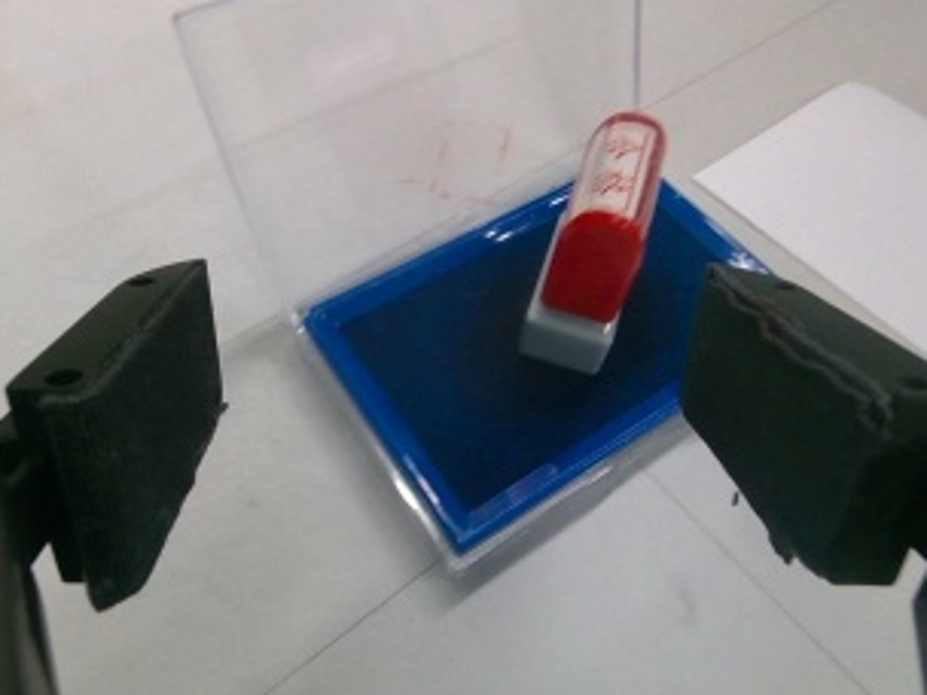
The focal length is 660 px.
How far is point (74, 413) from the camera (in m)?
0.07
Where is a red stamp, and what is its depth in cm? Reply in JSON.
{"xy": [593, 254], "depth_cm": 15.1}
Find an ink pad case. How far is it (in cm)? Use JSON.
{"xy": [510, 397], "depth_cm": 18.3}
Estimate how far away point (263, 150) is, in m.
0.26
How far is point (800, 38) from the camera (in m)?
0.30
